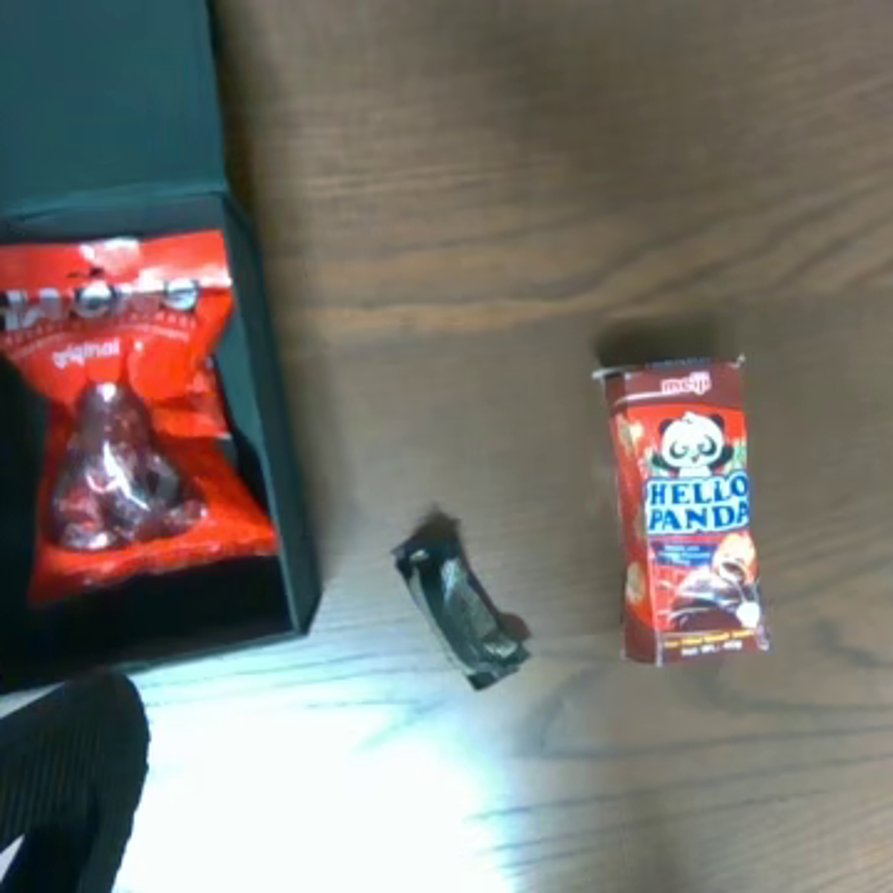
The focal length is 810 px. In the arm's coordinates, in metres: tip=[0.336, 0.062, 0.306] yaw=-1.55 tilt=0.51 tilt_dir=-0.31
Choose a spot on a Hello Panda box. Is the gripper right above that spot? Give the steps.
Hello Panda box: pixel (675, 400)
Going straight down, the gripper lands at: (424, 541)
Gap right in the picture ≈ 0.114 m
Gap up in the picture ≈ 0.068 m
Picture right, in the arm's axes = (cos(yaw), sin(yaw)) = (cos(-1.55), sin(-1.55)) = (0.021, -1.000)
Picture up, in the arm's axes = (-sin(yaw), cos(yaw)) = (1.000, 0.021)
Move = gap right · picture right + gap up · picture up = 0.114 · (0.021, -1.000) + 0.068 · (1.000, 0.021) = (0.070, -0.113) m
New position = tip + move = (0.336, 0.062) + (0.070, -0.113) = (0.406, -0.051) m
Distance to move = √(0.070² + (-0.113)²) = 0.133 m
Lined up (within 0.02 m)? 0.133 ≥ 0.02, so no
